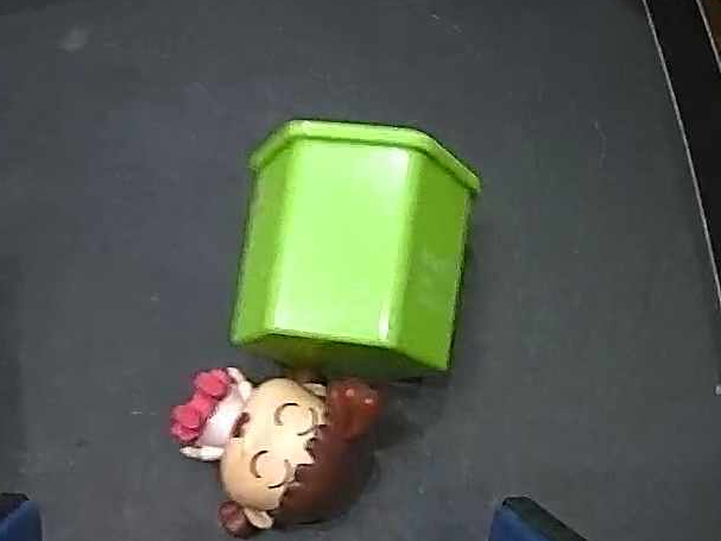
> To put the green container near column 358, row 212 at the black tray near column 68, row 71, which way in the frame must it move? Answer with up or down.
up
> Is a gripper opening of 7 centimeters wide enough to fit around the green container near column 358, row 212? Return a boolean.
true
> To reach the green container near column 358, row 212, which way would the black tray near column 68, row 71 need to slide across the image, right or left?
right
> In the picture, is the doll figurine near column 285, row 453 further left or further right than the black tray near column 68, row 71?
right
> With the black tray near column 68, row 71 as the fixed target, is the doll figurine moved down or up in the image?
up
